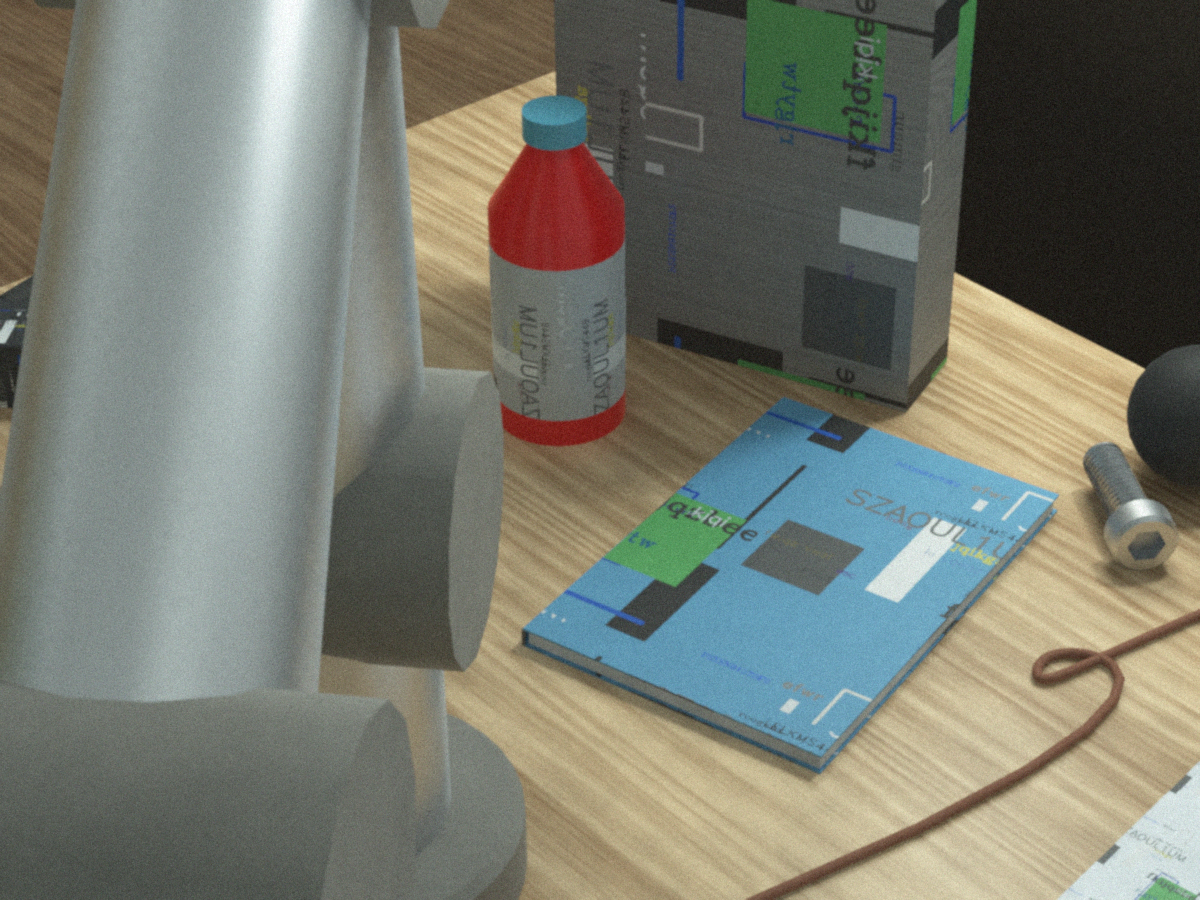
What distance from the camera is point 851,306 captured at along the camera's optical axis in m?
1.217

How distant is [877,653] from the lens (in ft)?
3.493

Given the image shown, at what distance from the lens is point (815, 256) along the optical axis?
121.2 centimetres

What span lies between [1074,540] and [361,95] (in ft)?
1.870

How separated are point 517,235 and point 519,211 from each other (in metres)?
0.011

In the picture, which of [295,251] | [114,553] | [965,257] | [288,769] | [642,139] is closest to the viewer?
[288,769]

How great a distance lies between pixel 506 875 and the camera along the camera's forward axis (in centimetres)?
93.4

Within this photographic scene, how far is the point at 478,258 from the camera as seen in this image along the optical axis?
1.364 metres

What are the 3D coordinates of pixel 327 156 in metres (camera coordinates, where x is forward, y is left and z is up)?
(0.638, 0.070, 0.075)

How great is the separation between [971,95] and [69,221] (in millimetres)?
1050

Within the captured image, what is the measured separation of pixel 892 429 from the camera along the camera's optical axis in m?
1.223

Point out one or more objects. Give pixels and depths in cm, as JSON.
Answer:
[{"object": "book", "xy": [794, 581], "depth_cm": 110.7}, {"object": "bolt", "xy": [1129, 511], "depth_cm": 111.5}]

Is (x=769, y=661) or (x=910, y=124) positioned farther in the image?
(x=910, y=124)

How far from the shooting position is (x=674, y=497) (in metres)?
1.160

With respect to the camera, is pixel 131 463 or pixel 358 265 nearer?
pixel 131 463

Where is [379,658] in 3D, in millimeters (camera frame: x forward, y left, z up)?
(856, 76, -72)

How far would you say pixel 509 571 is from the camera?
3.710 ft
